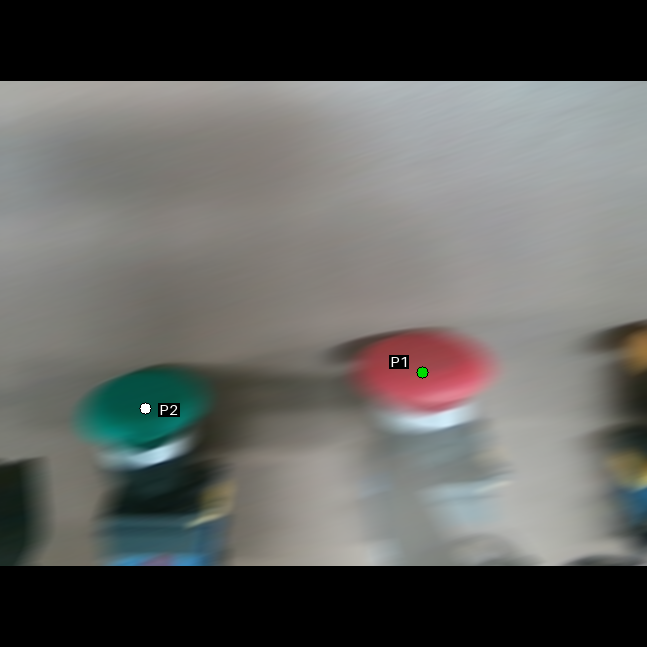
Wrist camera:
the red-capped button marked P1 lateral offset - right: 6 cm
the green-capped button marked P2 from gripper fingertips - 3 cm
